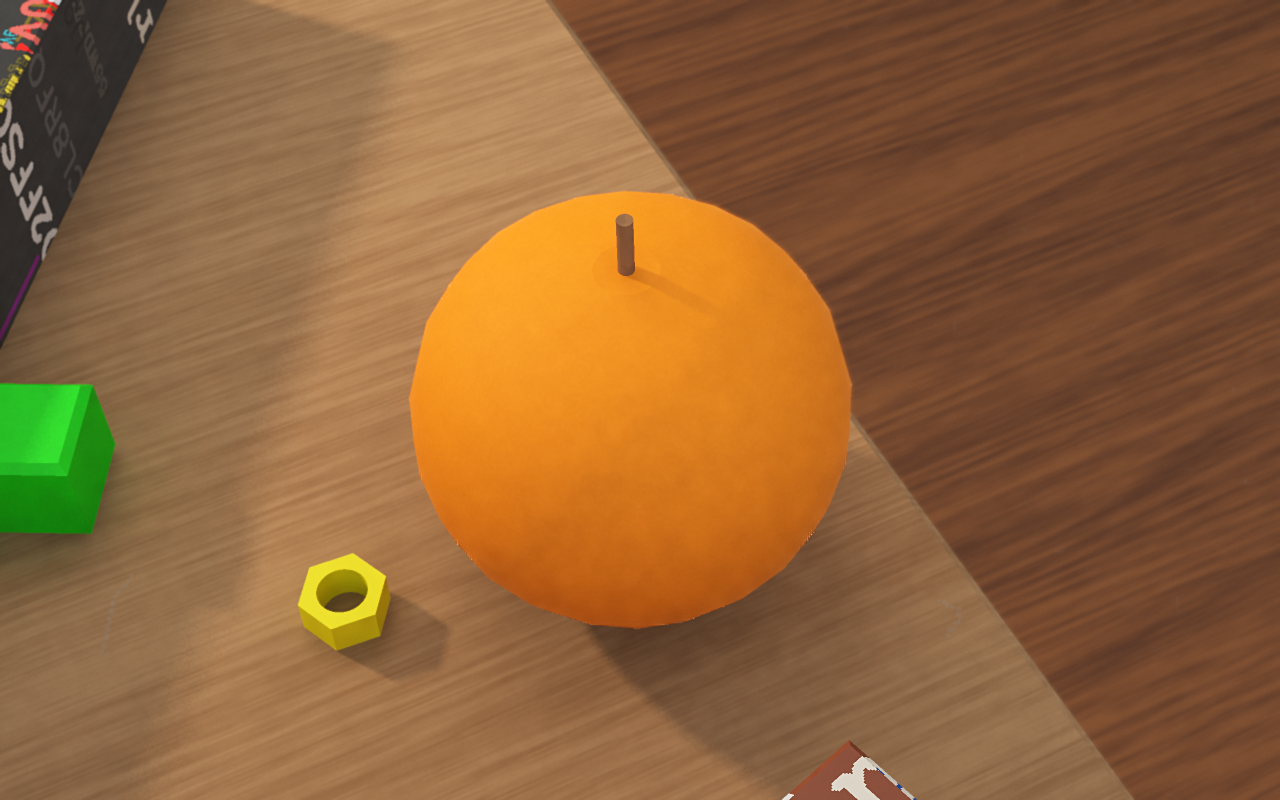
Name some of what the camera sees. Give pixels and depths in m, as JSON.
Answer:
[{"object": "nut", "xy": [335, 584], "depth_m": 0.310}]

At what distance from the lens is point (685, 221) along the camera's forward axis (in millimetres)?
280

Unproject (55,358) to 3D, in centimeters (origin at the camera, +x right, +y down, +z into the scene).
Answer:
(-10.8, -0.8, 34.6)

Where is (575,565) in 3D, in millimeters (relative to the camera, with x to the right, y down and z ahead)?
(-9, 24, 271)

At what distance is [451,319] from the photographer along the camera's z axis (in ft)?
0.92

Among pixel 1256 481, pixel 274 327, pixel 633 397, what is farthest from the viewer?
pixel 1256 481

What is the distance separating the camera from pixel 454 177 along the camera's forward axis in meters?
0.38

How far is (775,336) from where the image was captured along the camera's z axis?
271mm

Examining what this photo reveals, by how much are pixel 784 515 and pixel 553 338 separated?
4.3 cm

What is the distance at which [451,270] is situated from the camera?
359 mm

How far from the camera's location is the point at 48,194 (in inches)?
14.19

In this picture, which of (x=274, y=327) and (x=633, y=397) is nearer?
(x=633, y=397)

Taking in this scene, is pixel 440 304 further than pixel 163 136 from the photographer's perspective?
No

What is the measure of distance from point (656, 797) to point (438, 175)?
14.4 cm

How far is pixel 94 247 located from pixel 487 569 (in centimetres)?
12.7

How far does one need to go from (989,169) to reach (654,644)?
3.553 ft

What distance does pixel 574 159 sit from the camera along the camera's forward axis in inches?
14.85

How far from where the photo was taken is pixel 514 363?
0.876ft
